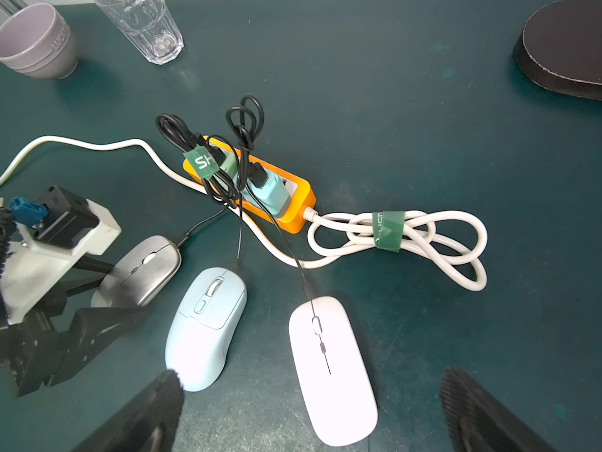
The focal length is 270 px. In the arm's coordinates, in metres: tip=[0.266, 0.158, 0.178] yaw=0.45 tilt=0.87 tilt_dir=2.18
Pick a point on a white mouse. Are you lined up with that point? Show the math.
White mouse: pixel (335, 385)
Going straight down, the gripper lands at: (340, 366)
Error right in the picture ≈ -0.004 m
Error up in the picture ≈ -0.013 m
Picture right, in the arm's axes = (cos(yaw), sin(yaw)) = (cos(0.45), sin(0.45)) = (0.900, 0.435)
Picture up, in the arm's axes = (-sin(yaw), cos(yaw)) = (-0.435, 0.900)
Move = error right × picture right + error up × picture up = -0.004 × (0.900, 0.435) + (-0.013) × (-0.435, 0.900) = (0.002, -0.013) m
Goal = tip + move = (0.266, 0.158) + (0.002, -0.013) = (0.268, 0.145) m
Distance to move = √(0.002² + (-0.013)²) = 0.013 m
Lined up (within 0.02 m)? 0.013 < 0.02, so yes
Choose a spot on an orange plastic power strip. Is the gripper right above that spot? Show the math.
Orange plastic power strip: pixel (290, 221)
Going straight down, the gripper lands at: (340, 366)
Error right in the picture ≈ -0.046 m
Error up in the picture ≈ 0.126 m
Picture right, in the arm's axes = (cos(yaw), sin(yaw)) = (cos(0.45), sin(0.45)) = (0.900, 0.435)
Picture up, in the arm's axes = (-sin(yaw), cos(yaw)) = (-0.435, 0.900)
Move = error right × picture right + error up × picture up = -0.046 × (0.900, 0.435) + 0.126 × (-0.435, 0.900) = (-0.096, 0.093) m
Goal = tip + move = (0.266, 0.158) + (-0.096, 0.093) = (0.170, 0.251) m
Distance to move = √((-0.096)² + 0.093²) = 0.134 m
Lined up (within 0.02 m)? 0.134 ≥ 0.02, so no
